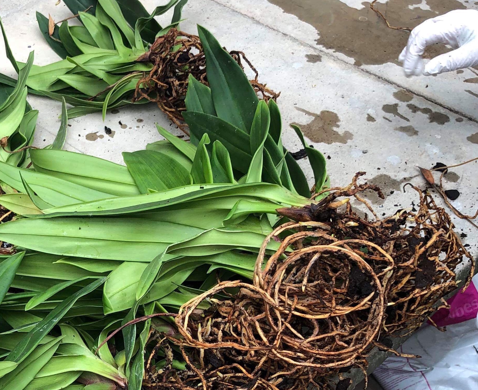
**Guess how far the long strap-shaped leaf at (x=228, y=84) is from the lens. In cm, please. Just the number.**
96.0

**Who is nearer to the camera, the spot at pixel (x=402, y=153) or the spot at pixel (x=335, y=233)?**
spot at pixel (x=335, y=233)

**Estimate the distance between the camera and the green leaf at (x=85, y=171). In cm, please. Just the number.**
91.6

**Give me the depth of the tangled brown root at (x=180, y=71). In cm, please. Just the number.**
109.9

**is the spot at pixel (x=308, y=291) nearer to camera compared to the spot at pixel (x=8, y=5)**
yes

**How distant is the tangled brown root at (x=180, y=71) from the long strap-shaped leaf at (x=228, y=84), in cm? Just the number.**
16.7

